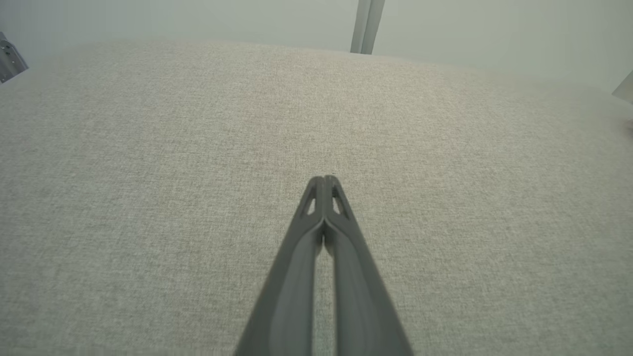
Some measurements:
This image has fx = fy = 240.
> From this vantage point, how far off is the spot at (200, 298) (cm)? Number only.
12.5
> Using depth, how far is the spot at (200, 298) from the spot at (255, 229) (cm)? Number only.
4.7
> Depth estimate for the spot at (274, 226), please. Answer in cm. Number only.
15.4
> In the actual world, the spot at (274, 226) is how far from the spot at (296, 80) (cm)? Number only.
19.1
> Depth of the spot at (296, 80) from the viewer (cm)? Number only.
28.3
